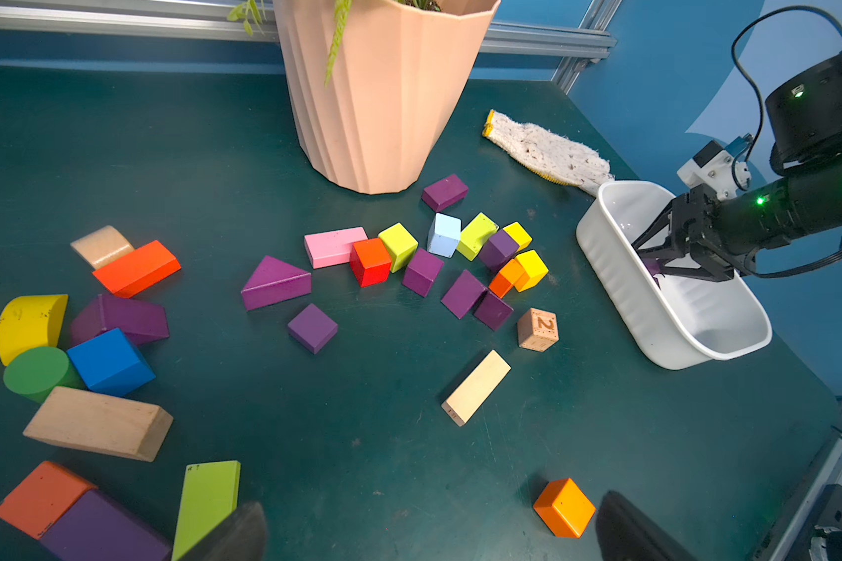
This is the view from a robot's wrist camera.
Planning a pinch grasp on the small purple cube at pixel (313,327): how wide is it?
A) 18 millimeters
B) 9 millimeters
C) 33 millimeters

C

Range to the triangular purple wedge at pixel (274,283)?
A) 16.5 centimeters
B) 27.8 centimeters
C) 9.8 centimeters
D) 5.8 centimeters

B

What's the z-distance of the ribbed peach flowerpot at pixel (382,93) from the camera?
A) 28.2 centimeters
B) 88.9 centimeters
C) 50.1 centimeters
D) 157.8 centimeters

A

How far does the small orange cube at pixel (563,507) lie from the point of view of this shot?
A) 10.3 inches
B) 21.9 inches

A

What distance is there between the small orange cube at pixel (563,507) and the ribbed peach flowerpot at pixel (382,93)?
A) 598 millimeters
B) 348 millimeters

B

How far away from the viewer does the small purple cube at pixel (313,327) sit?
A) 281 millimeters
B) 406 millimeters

A

